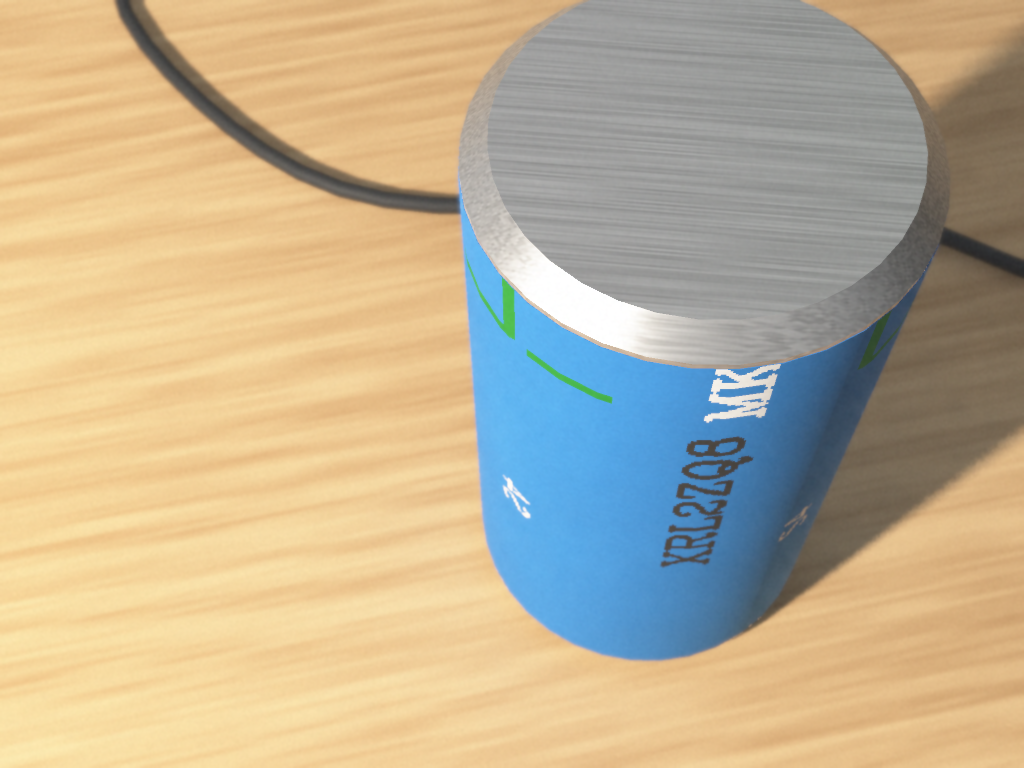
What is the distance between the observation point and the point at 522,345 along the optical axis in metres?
0.180

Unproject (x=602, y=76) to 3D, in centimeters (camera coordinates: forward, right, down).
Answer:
(18.2, 1.2, -4.2)

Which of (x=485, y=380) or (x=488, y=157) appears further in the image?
(x=485, y=380)

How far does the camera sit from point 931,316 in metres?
0.307

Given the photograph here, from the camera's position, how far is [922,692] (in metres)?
0.263

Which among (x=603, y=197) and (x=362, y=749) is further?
(x=362, y=749)

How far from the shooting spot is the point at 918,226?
170mm

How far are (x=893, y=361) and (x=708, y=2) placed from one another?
135 millimetres

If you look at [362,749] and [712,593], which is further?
[362,749]

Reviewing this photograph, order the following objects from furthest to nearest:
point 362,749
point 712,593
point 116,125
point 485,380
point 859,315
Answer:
1. point 116,125
2. point 362,749
3. point 712,593
4. point 485,380
5. point 859,315

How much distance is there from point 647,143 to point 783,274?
0.026 meters

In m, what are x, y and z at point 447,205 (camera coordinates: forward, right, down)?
(0.319, -0.015, -0.043)

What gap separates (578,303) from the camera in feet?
0.544

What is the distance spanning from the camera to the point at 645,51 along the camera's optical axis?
18.4 cm

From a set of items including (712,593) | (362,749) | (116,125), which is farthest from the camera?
(116,125)

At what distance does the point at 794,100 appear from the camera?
180 mm

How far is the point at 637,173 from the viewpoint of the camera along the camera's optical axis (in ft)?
0.570

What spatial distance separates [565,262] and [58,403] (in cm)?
17.1

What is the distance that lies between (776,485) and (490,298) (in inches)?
2.10

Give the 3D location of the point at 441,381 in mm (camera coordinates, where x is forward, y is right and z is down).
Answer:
(299, -16, -1)

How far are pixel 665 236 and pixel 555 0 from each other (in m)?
0.207

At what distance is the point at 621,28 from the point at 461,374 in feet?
0.414

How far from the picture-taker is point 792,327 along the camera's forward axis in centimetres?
16.3
